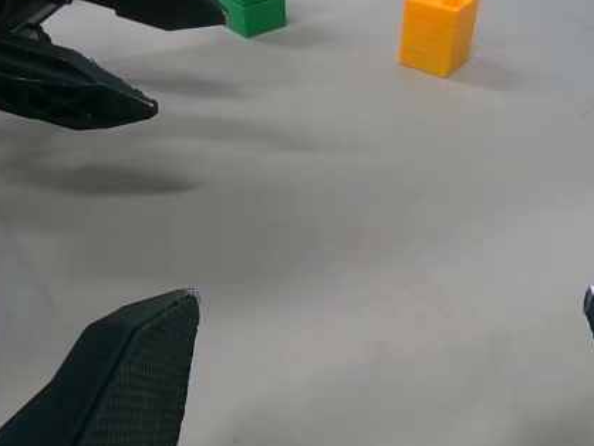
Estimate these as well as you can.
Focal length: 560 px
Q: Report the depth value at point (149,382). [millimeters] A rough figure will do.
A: 78 millimeters.
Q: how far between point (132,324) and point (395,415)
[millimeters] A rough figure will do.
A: 105 millimeters.
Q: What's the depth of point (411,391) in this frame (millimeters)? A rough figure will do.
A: 166 millimeters.
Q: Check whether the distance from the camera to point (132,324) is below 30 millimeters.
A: No.
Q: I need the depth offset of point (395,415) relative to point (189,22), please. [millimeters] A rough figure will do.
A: -95 millimeters.
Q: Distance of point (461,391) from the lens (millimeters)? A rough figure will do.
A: 164 millimeters.
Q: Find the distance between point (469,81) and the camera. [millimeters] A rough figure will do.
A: 306 millimeters.
